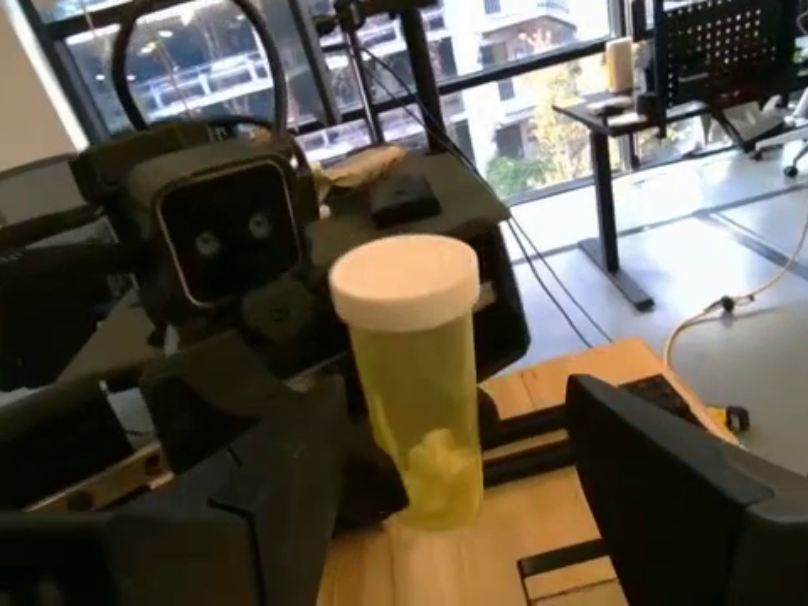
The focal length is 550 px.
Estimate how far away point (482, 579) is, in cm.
47.2
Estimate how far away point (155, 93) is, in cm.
317.6
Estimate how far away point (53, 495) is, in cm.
14.1
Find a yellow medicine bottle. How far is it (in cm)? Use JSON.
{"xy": [404, 280], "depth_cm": 9.8}
